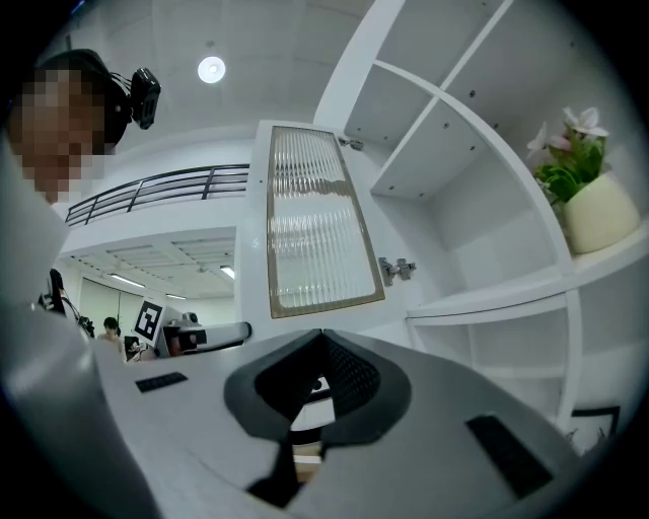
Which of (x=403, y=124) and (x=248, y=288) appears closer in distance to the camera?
(x=248, y=288)

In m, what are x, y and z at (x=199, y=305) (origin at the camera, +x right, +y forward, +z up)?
(-4.348, 4.298, -1.730)

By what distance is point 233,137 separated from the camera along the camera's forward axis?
255.4 centimetres

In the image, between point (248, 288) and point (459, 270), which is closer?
point (248, 288)

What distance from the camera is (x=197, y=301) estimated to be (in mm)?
4314

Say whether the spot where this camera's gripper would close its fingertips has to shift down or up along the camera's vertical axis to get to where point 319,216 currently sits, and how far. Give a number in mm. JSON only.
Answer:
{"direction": "up", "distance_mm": 136}

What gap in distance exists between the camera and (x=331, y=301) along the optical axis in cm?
25.8

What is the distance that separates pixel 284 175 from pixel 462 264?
1.739 feet

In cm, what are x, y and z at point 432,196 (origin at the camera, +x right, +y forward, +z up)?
(34.4, 41.6, 19.1)

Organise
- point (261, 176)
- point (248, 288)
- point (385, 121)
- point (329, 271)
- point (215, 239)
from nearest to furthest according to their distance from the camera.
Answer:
point (248, 288) → point (329, 271) → point (261, 176) → point (385, 121) → point (215, 239)

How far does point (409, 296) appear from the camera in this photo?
0.30 meters

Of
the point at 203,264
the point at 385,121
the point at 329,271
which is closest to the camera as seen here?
the point at 329,271

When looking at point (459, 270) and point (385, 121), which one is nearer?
point (459, 270)

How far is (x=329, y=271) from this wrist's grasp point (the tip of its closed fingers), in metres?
0.17

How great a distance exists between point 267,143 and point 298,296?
0.43 m

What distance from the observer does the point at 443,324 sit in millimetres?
202

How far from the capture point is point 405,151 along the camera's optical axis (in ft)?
0.86

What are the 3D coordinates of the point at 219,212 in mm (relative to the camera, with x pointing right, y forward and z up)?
(-1314, 1657, 540)

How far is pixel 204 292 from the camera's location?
409.4 cm

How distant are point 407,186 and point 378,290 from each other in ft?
0.96

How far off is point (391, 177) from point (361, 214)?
124 millimetres

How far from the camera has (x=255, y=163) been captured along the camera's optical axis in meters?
0.33

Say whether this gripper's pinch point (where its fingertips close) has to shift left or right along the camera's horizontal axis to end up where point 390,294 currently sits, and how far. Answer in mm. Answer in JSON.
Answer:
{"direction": "right", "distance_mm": 140}

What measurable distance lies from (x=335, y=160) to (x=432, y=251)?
0.37 metres

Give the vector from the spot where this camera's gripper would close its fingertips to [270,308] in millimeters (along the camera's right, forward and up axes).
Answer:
(-81, 125, -32)

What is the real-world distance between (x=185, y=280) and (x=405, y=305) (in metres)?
4.74

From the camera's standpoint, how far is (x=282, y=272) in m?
0.26
